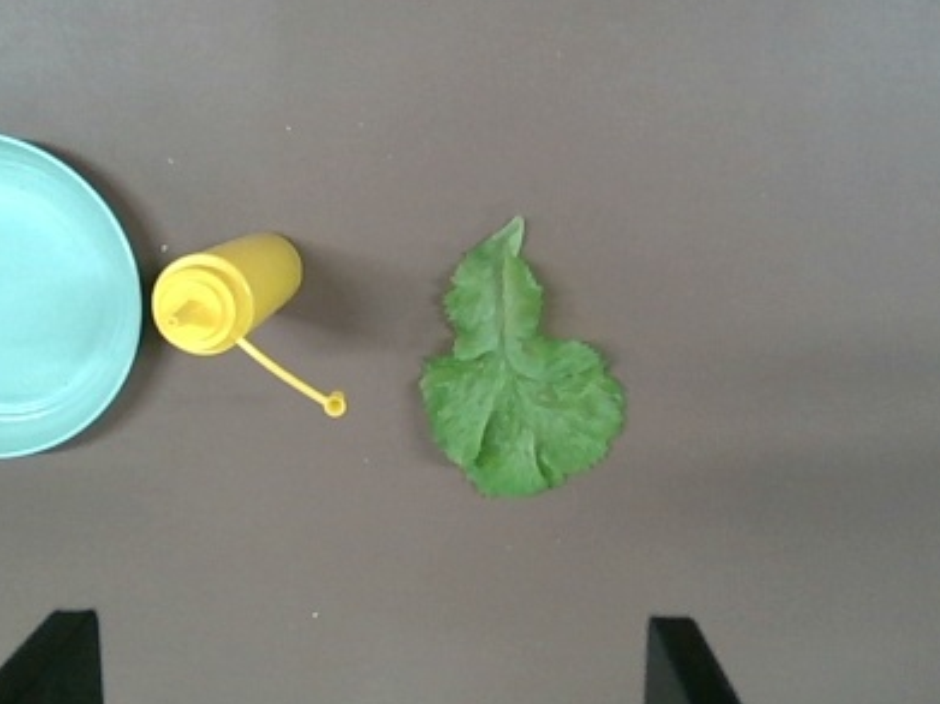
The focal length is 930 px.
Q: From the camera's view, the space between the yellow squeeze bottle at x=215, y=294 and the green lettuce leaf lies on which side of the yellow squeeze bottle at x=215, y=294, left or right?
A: right
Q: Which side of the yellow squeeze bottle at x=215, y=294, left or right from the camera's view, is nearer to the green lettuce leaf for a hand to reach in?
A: right
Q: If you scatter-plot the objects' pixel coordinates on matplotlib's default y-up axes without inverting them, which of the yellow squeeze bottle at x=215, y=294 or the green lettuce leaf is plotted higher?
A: the green lettuce leaf
